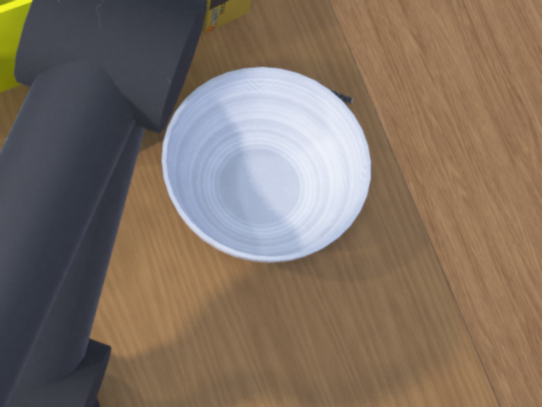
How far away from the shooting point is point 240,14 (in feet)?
4.239

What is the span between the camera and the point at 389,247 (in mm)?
1240

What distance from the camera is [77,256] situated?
919 millimetres

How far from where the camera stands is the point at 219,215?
4.026 feet

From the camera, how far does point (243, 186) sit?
1.239 meters

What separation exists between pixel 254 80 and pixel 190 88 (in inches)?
2.30

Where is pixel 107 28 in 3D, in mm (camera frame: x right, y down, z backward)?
(-78, -84, -817)

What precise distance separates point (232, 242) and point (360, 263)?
0.096 metres

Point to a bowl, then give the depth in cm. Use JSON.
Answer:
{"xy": [266, 164], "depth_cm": 124.8}

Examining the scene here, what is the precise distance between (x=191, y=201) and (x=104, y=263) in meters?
0.281

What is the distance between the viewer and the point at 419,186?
2205 mm

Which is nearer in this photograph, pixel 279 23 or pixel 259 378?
pixel 259 378

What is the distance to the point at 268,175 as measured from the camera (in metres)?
1.245

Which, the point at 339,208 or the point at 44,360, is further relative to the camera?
the point at 339,208

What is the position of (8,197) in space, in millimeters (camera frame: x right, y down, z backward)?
(-124, -3, -805)

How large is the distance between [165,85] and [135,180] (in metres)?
0.421

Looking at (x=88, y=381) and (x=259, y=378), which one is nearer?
(x=88, y=381)

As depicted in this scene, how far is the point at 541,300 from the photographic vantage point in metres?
2.166
